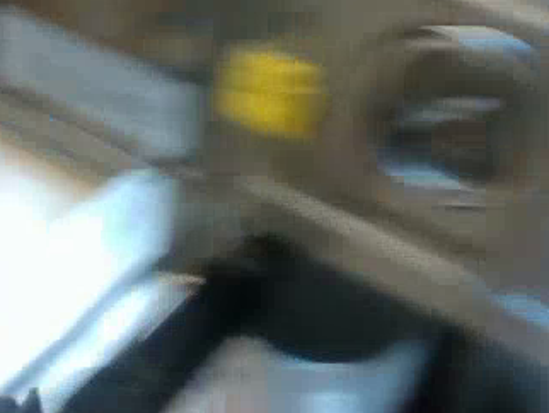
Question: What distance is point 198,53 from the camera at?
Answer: 26.5 cm

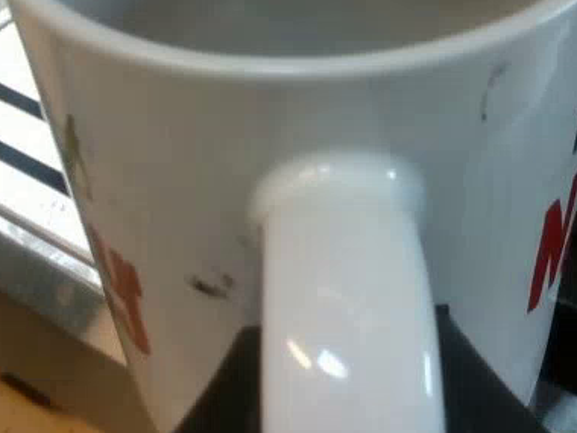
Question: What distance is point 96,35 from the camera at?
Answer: 10.6 cm

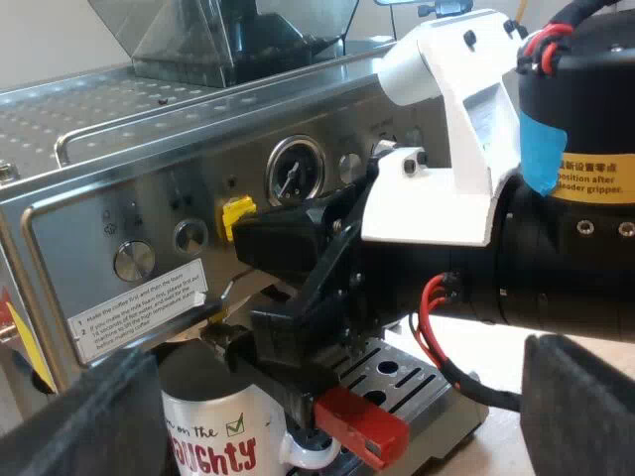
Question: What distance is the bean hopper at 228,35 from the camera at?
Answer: 36.6 cm

